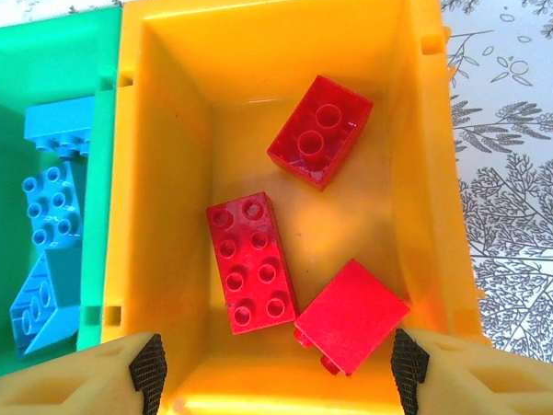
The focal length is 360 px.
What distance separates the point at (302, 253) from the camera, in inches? 7.5 in
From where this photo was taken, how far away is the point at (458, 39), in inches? 7.7 in
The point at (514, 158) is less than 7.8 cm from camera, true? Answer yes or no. no
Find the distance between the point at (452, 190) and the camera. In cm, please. 11.0 cm
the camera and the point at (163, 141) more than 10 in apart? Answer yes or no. no
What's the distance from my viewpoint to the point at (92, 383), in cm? 6.5 cm
